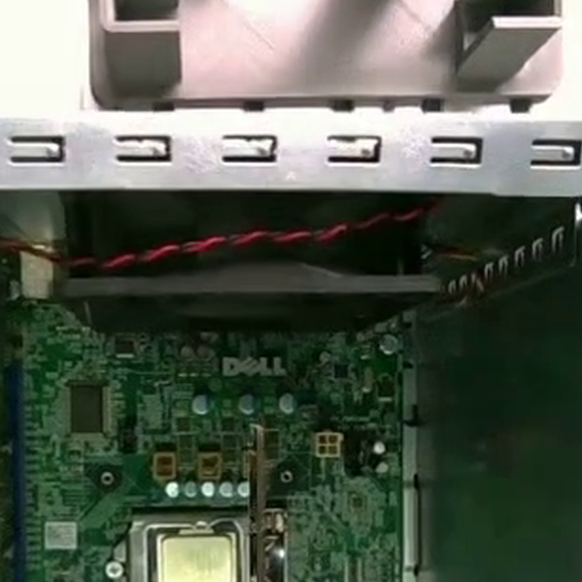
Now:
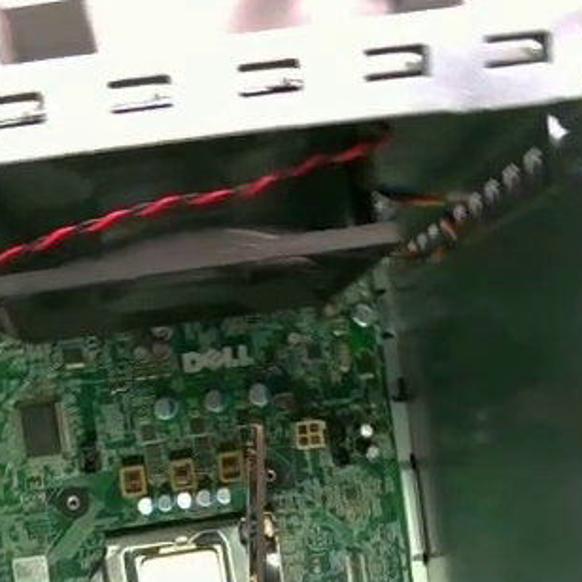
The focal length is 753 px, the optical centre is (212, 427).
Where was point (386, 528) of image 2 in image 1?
[385, 538]
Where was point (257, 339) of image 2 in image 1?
[292, 353]
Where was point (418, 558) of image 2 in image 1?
[410, 569]
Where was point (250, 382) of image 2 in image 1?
[281, 391]
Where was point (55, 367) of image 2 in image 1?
[107, 355]
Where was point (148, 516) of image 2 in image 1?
[173, 499]
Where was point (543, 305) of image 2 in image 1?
[550, 358]
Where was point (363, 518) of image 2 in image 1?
[365, 526]
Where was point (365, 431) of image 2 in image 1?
[378, 448]
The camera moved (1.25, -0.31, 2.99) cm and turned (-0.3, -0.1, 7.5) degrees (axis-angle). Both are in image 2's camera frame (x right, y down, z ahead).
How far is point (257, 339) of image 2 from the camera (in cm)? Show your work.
In image 1: (292, 353)
Lens distortion: small
Corrected for the turn = (292, 353) rotated by (0.3, 0.1, -7.5) degrees = (283, 339)
Shift in x = 283 - 257 = 26 px
Pixels from centre = 283 - 212 = 71 px
Depth = (focal length * move right - pixels from centre * move ahead) / shift = (753 * 1.25 - 71 * 2.99) / 26 = (941.25 - 212.29) / 26 = 728.96 / 26 = 28.0 cm
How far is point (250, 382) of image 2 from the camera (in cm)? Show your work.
In image 1: (281, 391)
Lens distortion: small
Corrected for the turn = (281, 391) rotated by (0.3, 0.1, -7.5) degrees = (277, 378)
Shift in x = 277 - 250 = 27 px
Pixels from centre = 277 - 212 = 65 px
Depth = (focal length * move right - pixels from centre * move ahead) / shift = (753 * 1.25 - 65 * 2.99) / 27 = (941.25 - 194.35) / 27 = 746.9 / 27 = 27.7 cm
